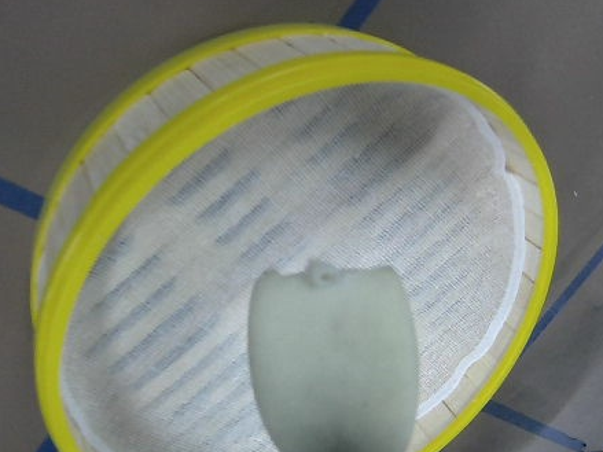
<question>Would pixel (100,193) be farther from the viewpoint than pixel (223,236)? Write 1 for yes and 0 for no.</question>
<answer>0</answer>
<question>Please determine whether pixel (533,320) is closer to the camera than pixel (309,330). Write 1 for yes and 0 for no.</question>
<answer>0</answer>
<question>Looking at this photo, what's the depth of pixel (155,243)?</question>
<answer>Looks like 24.0 cm.</answer>
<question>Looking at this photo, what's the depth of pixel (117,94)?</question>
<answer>That's 23.8 cm.</answer>
